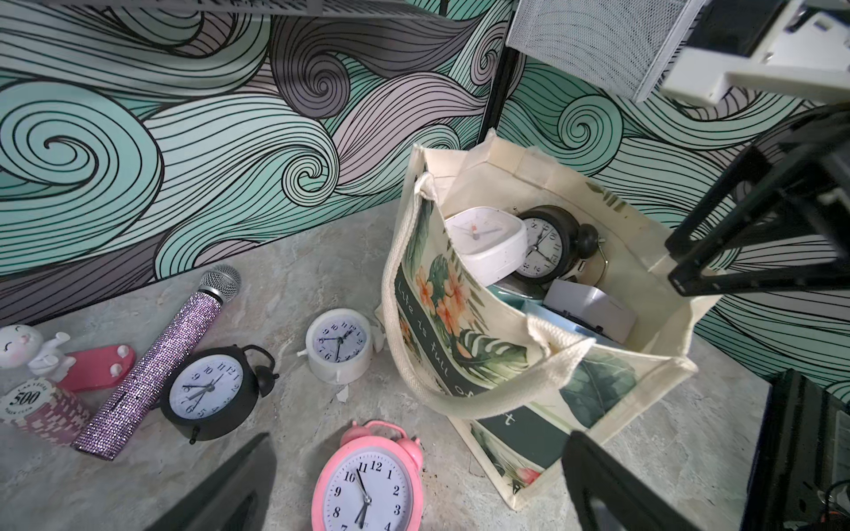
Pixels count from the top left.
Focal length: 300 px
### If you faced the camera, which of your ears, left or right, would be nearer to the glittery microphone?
right

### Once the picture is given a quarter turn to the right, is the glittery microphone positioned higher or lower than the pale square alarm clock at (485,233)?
higher

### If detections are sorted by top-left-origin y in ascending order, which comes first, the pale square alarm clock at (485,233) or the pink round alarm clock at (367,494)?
the pale square alarm clock

